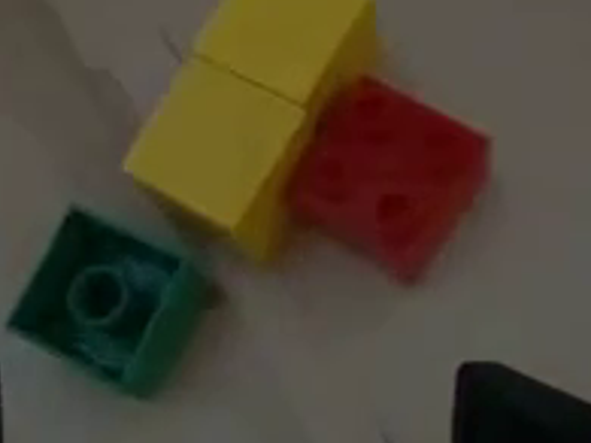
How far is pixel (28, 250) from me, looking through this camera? approx. 24.1 cm
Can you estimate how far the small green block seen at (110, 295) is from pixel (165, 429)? approx. 3.4 cm
